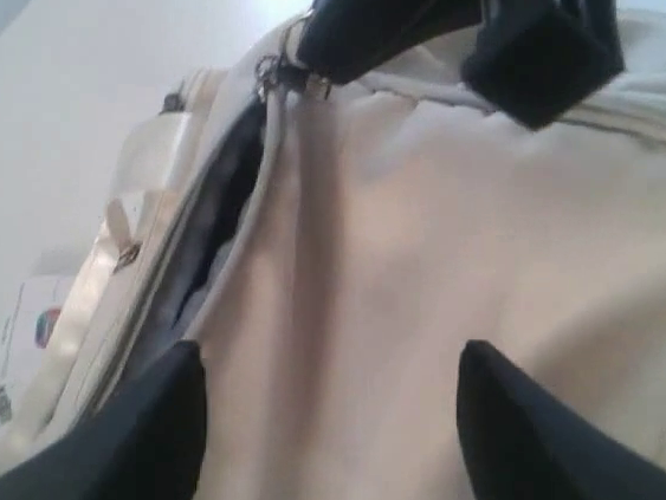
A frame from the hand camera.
Query: Which is nearer to us in this shot, the spot at pixel [535, 391] or the spot at pixel [234, 14]?
Result: spot at pixel [535, 391]
Query: Camera-to-spot at pixel [187, 449] range (cm)? Just the number.
Result: 10.7
Query: What's the depth of the spot at pixel [55, 150] in this frame (cm)? Just the number.
Result: 46.0
Query: From this vantage point, how far off is the spot at pixel [92, 86] (cm)? Just the number.
Result: 48.8
Query: Between the spot at pixel [4, 435] and the spot at pixel [109, 176], which is at greater depth?
Result: spot at pixel [109, 176]
Query: What is the direct line distance between the spot at pixel [109, 176] and the spot at pixel [4, 435] (cm)? Just the number.
Result: 19.2
